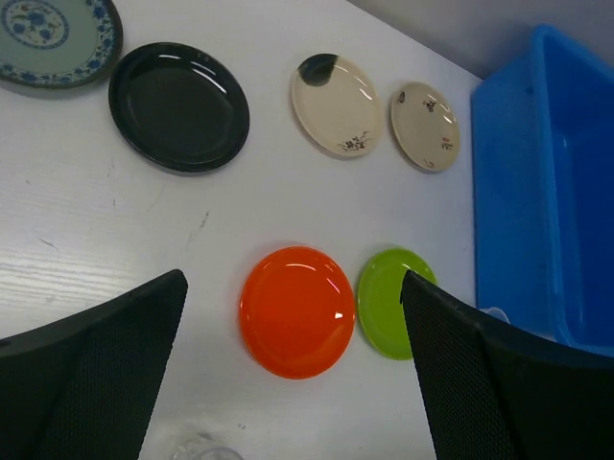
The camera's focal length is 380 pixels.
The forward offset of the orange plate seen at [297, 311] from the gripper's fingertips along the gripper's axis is 0.129 m.
